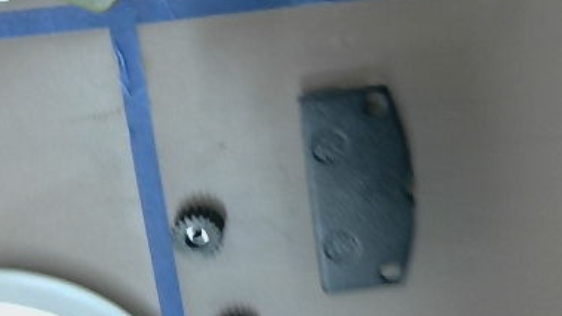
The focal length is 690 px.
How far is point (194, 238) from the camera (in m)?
0.29
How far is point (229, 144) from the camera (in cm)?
27.7
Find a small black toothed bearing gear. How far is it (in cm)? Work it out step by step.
Pixel: (197, 226)
Endpoints: (174, 224), (222, 233)
Size in the image = √((222 − 174)² + (233 − 224)²) = 49 px
Actual size ≈ 2.0 cm
Distance = focal length × actual size ÷ size in the image = 690 × 2.0 ÷ 49 = 28.2 cm
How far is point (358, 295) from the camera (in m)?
0.30
